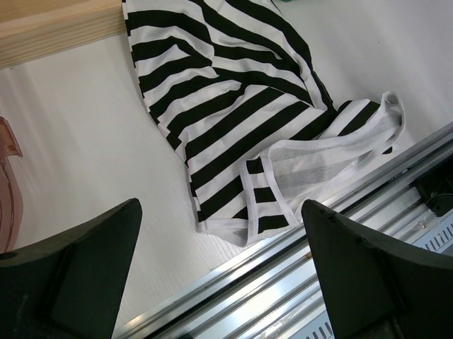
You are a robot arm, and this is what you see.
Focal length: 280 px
Lining my fingers up with the striped cloth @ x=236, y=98 takes a sideways move of 1.3 centimetres to the right.
Only counting the approach direction, the striped cloth is forward of the fingertip plane by 24.1 centimetres.
